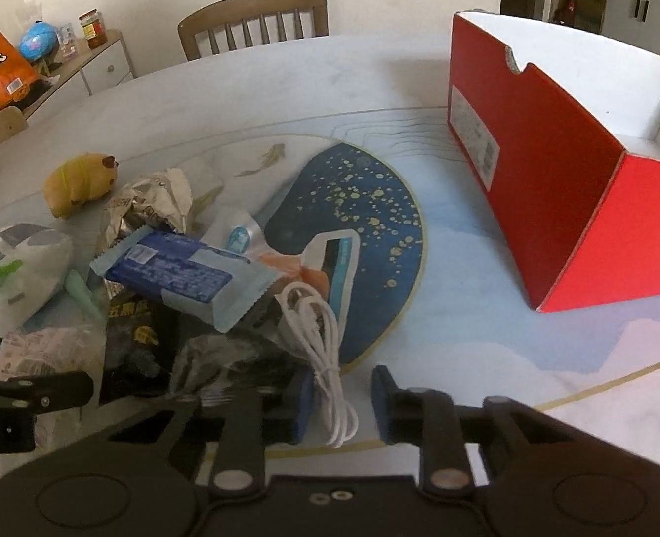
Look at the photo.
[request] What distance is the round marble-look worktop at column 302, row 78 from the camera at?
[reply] Roughly 40.3 cm.
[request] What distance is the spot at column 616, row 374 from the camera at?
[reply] Roughly 15.0 cm.
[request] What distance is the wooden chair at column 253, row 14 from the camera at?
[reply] Roughly 90.8 cm.
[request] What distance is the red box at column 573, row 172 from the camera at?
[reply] Roughly 13.1 cm.
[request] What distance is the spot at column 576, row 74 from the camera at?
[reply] Roughly 25.2 cm.
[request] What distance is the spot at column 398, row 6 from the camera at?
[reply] Roughly 97.2 cm.
